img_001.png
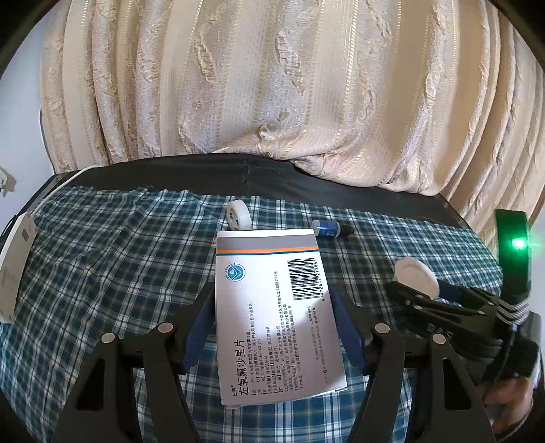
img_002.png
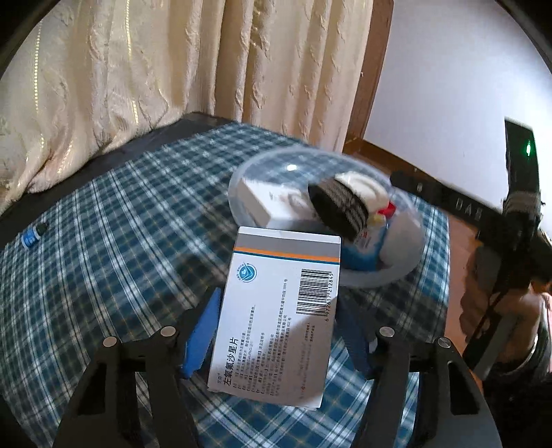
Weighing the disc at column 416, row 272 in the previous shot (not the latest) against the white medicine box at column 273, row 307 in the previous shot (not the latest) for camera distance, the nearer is the white medicine box.
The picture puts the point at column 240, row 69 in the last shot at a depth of 45.0 centimetres.
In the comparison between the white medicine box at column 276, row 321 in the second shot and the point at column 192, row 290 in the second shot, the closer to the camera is the white medicine box at column 276, row 321 in the second shot.
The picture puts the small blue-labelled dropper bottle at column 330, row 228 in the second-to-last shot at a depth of 25.8 centimetres.
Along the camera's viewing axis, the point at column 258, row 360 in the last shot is 8.6 centimetres out.
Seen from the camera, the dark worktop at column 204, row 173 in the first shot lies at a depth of 35.2 centimetres.
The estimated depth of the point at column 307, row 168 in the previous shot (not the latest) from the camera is 38.9 centimetres.
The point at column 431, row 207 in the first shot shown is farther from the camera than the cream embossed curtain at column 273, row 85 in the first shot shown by 11.3 centimetres.
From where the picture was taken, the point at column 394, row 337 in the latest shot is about 6.4 centimetres away.
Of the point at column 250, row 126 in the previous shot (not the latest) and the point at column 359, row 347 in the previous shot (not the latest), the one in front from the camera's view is the point at column 359, row 347 in the previous shot (not the latest).
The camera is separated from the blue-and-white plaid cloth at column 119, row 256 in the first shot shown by 19.4 centimetres.
